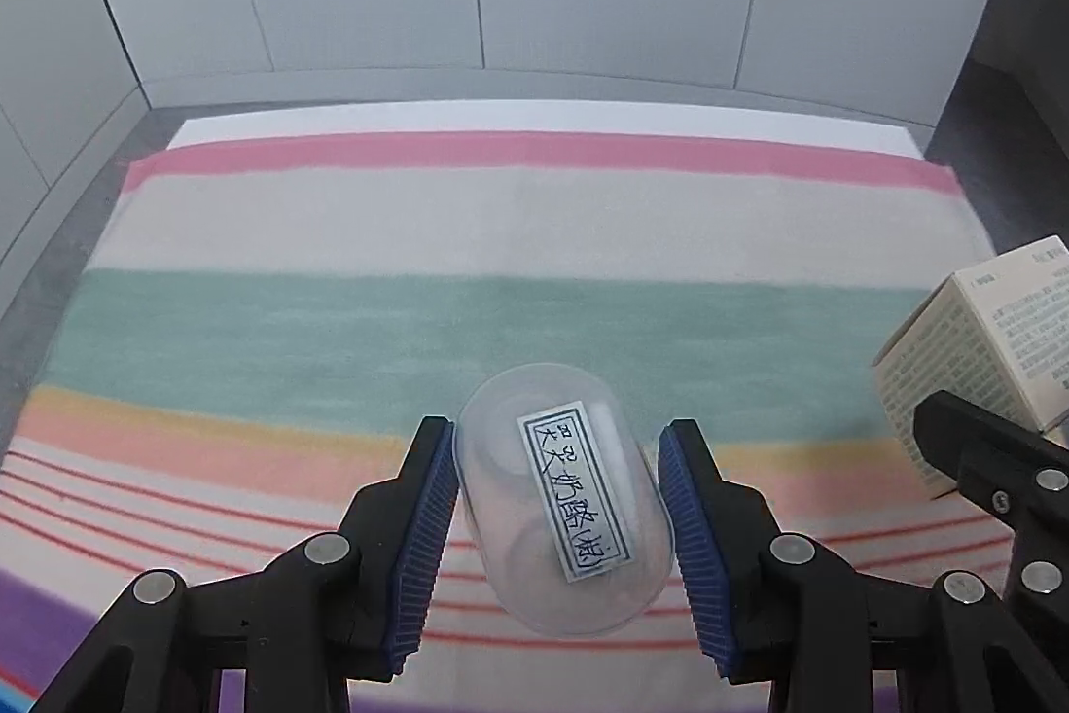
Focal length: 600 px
the white handwritten label at <560, 445> grip opening (centimetres): 1.3
the striped multicolour cloth at <317, 283>-the box at <1015, 332> closer to camera: box
